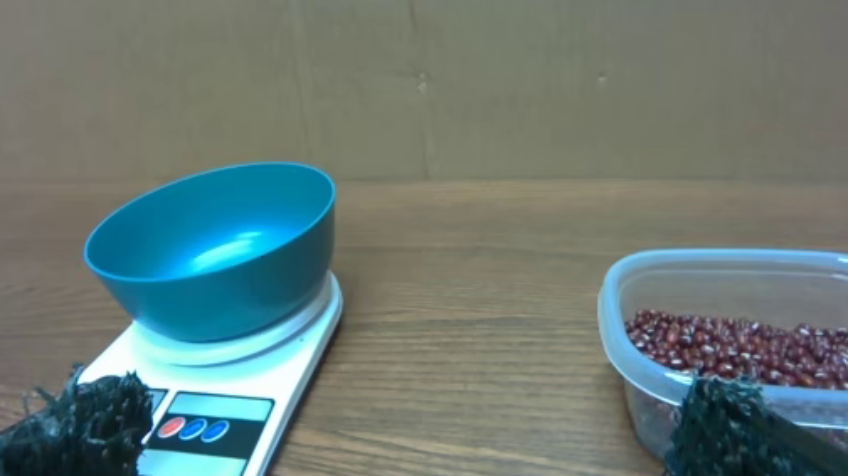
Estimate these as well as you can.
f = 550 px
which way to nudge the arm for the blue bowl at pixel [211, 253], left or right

Easy: left.

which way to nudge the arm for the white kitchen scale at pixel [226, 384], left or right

Easy: left.

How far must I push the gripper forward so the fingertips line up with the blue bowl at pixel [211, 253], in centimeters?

It's 31.1 centimeters.

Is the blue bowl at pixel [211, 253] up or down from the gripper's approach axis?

To aim directly at the blue bowl at pixel [211, 253], the end effector must shift, in its own frame, down.

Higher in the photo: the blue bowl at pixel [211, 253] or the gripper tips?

The blue bowl at pixel [211, 253] is higher in the photo.

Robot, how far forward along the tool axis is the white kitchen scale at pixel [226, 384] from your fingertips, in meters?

Roughly 0.188 meters ahead of the tips.

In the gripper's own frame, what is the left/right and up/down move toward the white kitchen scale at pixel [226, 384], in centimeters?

Shift 12.0 centimeters to the left and 16.9 centimeters down.

